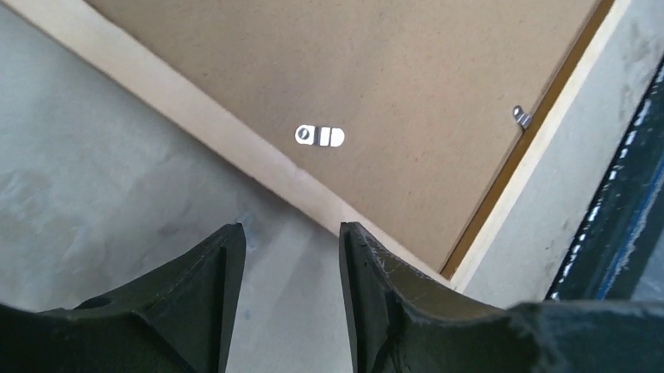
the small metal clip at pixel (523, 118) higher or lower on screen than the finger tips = higher
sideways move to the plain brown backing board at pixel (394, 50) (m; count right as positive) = +0.047
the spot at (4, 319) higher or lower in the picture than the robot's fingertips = lower
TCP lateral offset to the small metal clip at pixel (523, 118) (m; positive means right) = +0.135
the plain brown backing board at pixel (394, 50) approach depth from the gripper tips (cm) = 7.8
